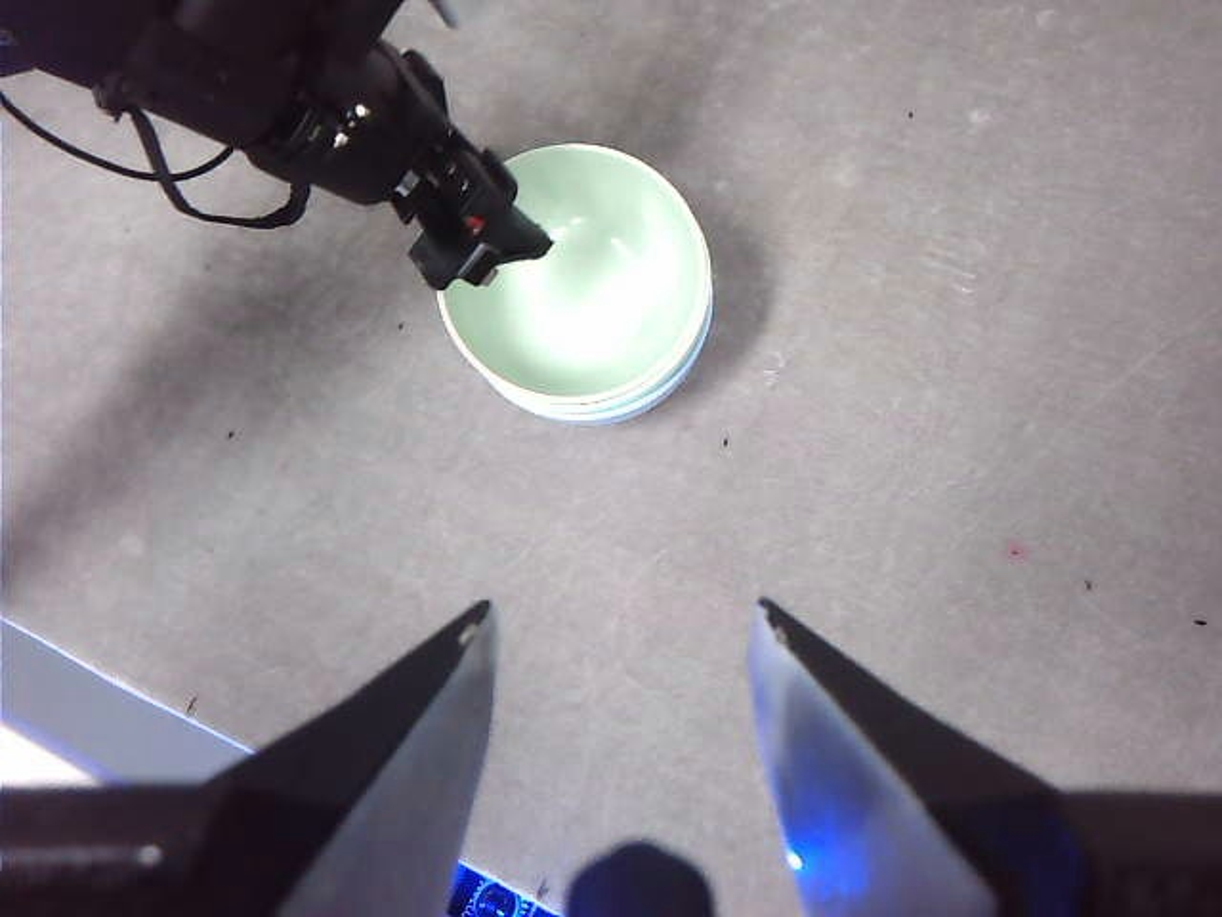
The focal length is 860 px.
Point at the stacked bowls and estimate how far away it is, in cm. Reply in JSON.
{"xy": [581, 287], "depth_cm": 50.3}
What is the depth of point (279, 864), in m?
0.064
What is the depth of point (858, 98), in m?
0.538
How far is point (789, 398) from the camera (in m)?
0.484
